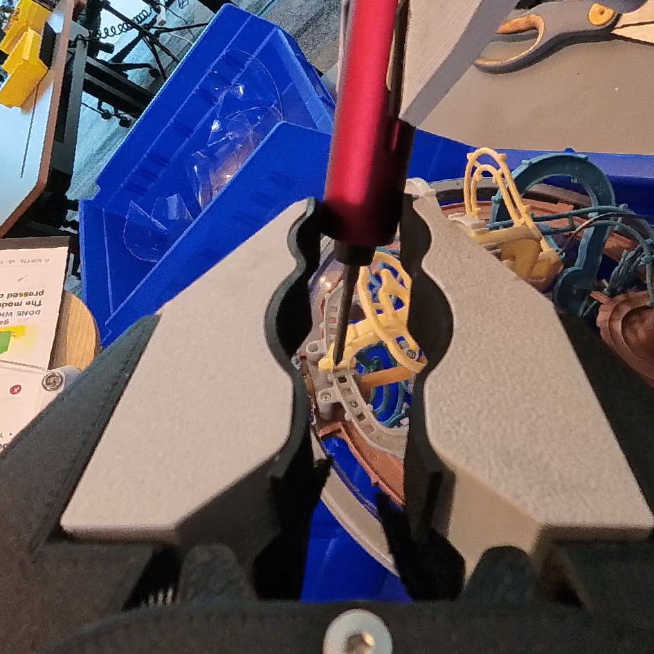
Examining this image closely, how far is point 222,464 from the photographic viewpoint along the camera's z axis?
73mm

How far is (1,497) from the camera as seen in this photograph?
7.2 centimetres

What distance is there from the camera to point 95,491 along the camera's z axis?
0.072 meters

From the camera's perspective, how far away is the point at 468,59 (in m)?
0.108

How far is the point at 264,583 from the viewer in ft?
0.909

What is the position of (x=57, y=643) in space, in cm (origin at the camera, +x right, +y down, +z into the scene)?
(-2.5, 2.9, 5.9)

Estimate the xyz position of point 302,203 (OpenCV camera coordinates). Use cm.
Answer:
(-0.5, -3.0, 12.6)

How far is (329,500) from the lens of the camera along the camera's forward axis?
205mm

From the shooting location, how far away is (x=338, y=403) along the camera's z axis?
216 millimetres

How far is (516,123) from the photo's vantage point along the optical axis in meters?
0.368

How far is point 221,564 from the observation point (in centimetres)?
6.3

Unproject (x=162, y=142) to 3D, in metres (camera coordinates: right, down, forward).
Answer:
(-0.174, -0.205, 0.596)
